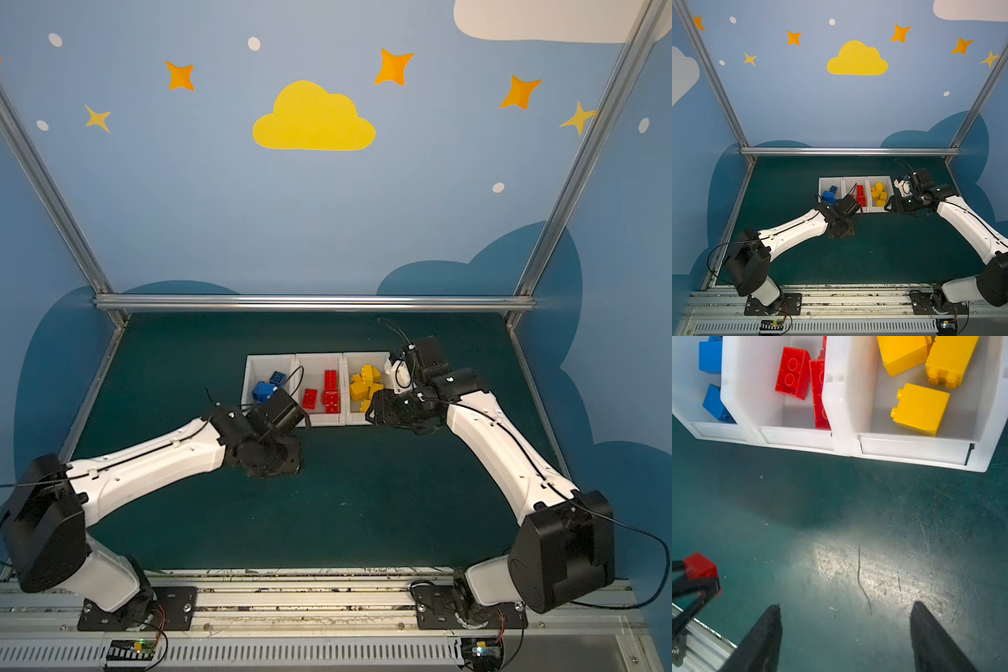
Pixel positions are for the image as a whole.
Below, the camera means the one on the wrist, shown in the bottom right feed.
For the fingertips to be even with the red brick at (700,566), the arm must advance 10.1 cm.
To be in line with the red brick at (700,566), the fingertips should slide 13.2 cm to the left.
